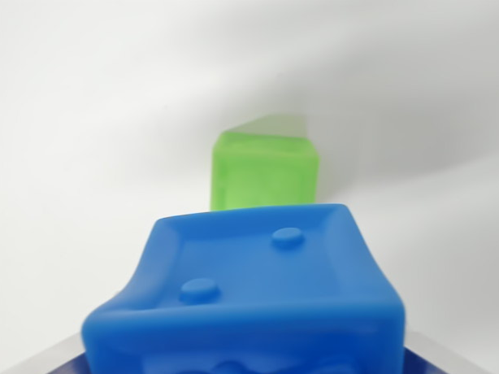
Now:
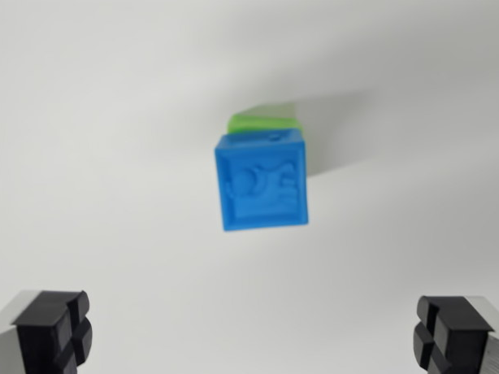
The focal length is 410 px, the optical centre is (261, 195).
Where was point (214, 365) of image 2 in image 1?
out of view
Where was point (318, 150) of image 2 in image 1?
[337, 178]
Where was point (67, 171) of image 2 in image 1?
[1, 203]
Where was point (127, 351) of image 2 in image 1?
out of view
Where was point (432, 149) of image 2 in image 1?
[490, 179]
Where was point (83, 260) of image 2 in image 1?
[26, 317]
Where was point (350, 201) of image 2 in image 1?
[377, 245]
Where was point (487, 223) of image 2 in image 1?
out of view
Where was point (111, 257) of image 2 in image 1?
[63, 313]
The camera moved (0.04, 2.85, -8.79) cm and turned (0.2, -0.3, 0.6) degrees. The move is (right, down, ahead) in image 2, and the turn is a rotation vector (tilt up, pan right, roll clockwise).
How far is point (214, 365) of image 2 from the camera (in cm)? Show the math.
Same point in image 1: out of view, so can't triangulate
Estimated depth ≈ 41.1 cm
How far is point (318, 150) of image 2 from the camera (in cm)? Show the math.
Same point in image 1: (337, 178)
Lens distortion: small
Corrected for the turn = (337, 178) rotated by (-0.2, 0.3, -0.6) degrees = (339, 179)
Shift in y = 179 - 150 = 29 px
Pixels from centre = 179 - 195 = -16 px
Depth = (focal length × move down - pixels from centre × move ahead) / shift = (410 × 2.85 - (-16) × (-8.79)) / 29 = (1168.5 - 140.64) / 29 = 1027.86 / 29 = 35.4 cm
